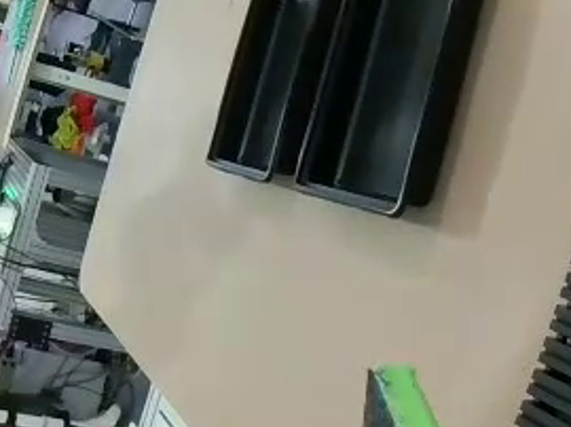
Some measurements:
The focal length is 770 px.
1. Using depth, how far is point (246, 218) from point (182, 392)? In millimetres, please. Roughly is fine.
About 179 millimetres
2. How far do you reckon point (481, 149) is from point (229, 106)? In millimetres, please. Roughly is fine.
About 327 millimetres
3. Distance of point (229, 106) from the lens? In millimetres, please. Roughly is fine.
About 720 millimetres
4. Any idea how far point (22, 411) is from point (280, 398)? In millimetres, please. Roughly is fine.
About 2393 millimetres
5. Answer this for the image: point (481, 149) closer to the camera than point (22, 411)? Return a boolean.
True
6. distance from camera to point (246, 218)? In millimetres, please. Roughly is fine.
About 695 millimetres
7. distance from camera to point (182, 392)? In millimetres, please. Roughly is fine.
About 716 millimetres
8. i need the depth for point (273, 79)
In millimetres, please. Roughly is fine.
About 700 millimetres
